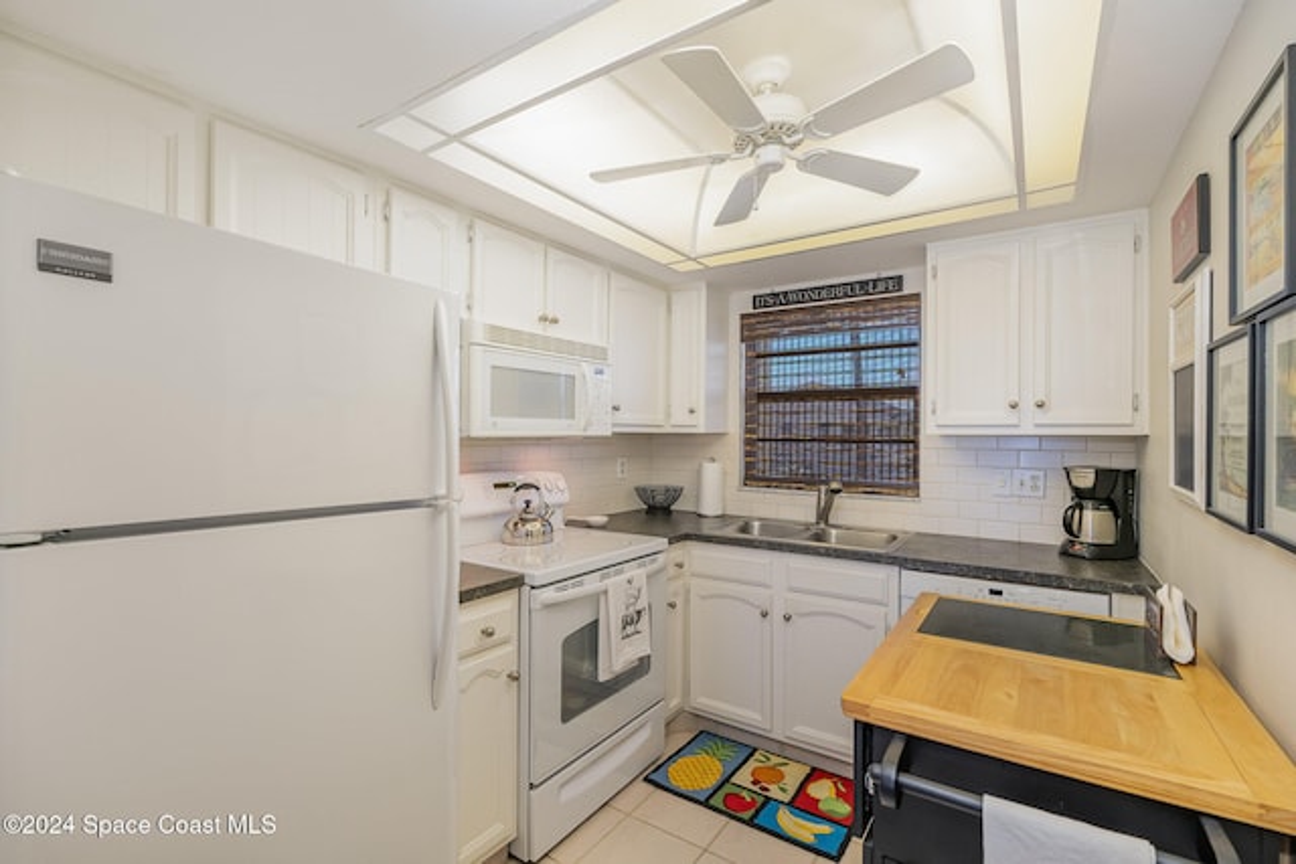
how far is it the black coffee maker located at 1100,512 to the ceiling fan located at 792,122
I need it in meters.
1.956 meters
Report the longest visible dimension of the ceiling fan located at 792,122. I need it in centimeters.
111.0 centimeters
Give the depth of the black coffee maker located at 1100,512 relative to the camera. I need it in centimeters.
283.4 centimeters
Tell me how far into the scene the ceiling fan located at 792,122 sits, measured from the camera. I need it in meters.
2.126 meters
